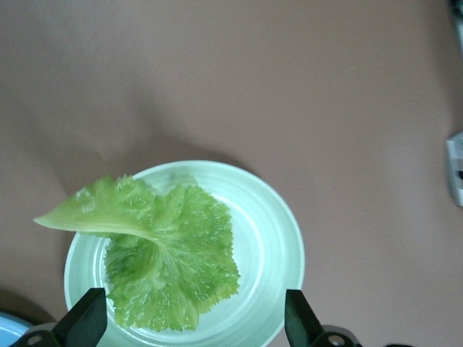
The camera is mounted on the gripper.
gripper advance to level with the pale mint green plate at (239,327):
0.113 metres
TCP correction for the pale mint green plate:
0.033 metres right, 0.075 metres down
